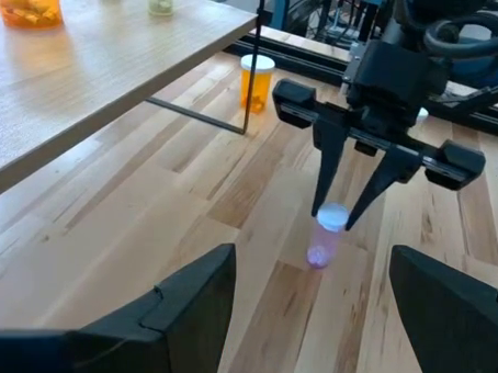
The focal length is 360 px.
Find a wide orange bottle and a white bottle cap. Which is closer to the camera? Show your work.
Wide orange bottle: at (25, 18), depth ≈ 25.4 cm
White bottle cap: at (332, 214), depth ≈ 29.2 cm
Depths: 25.4 < 29.2
Answer: wide orange bottle
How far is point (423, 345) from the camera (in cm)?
8.7
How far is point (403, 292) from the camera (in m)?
0.097
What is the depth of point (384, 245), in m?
0.360
